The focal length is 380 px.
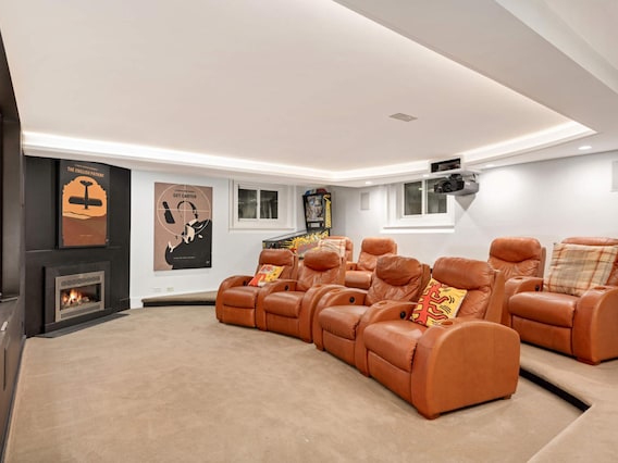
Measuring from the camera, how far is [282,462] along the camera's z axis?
2.06 metres

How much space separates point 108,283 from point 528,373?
5.49 metres

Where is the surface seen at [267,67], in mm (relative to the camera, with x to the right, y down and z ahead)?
(-303, -1188, 2785)

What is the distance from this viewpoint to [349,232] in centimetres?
836

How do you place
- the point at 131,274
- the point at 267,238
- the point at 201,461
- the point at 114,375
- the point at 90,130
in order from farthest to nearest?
the point at 267,238 > the point at 131,274 > the point at 90,130 > the point at 114,375 > the point at 201,461

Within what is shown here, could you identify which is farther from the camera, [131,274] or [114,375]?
[131,274]

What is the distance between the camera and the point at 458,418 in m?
2.51

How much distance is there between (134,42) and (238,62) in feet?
2.18

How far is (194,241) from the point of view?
7029 mm

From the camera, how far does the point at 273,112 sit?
12.5 ft

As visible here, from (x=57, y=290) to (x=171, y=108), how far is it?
2999 millimetres

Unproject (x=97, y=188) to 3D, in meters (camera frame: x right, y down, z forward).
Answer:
(-3.03, -0.62, 5.54)

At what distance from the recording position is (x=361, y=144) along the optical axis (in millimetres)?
5105

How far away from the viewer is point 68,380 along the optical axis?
3213 mm

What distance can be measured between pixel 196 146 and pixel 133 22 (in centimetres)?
302

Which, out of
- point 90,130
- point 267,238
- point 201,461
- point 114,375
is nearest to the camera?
point 201,461

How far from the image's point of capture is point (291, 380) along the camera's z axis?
126 inches

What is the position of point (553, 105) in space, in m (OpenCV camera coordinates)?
(1.92, -0.99, 2.98)

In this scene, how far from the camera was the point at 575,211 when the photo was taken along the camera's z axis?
501cm

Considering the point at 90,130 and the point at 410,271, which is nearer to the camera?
the point at 410,271

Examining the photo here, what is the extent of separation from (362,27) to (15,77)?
2662 mm

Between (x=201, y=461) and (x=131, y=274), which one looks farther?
(x=131, y=274)

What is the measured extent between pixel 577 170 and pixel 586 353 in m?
2.75
